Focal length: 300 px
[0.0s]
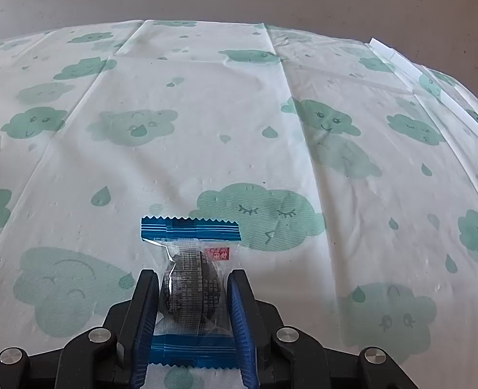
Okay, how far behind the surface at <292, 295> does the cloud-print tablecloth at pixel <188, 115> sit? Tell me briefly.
Roughly 83 millimetres farther from the camera.
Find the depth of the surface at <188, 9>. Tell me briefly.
Depth: 908 millimetres.
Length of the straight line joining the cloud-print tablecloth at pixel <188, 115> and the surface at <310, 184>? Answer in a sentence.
The distance is about 102 millimetres.
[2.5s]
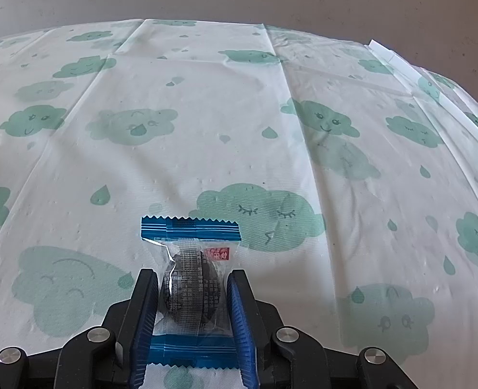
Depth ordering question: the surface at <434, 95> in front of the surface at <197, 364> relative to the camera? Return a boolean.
false
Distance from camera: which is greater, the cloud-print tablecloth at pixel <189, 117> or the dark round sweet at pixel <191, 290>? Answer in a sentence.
The cloud-print tablecloth sits farther back.
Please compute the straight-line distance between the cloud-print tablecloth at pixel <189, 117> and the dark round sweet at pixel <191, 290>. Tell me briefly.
Close to 143 millimetres.
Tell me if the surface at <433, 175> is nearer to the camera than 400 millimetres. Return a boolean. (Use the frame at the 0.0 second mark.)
true
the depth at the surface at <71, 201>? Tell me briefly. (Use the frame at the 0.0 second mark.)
Roughly 151 millimetres.
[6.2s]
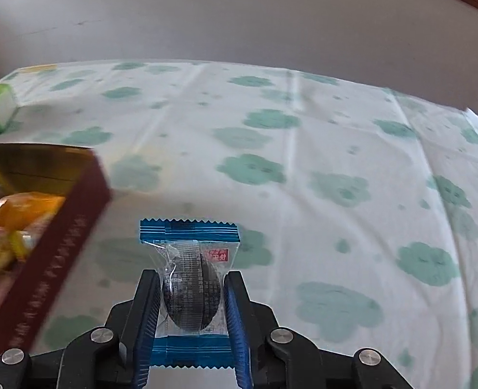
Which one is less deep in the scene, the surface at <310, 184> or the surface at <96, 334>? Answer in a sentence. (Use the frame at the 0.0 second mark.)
The surface at <96, 334> is nearer.
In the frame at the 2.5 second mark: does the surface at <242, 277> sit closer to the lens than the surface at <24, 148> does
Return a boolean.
true
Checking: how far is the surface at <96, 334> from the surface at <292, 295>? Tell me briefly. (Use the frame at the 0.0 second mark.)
Estimated: 90 millimetres.
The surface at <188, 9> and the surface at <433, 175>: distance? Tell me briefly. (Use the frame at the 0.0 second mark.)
Around 1006 millimetres.
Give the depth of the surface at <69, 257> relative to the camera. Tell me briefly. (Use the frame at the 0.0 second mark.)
Maybe 128 millimetres.
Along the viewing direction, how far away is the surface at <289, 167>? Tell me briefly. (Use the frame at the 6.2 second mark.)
302 millimetres or so.
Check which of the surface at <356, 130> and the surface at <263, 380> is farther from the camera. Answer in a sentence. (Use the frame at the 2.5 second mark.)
The surface at <356, 130> is the farther one.
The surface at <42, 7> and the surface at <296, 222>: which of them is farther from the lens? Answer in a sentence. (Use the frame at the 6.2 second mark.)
The more distant is the surface at <42, 7>.
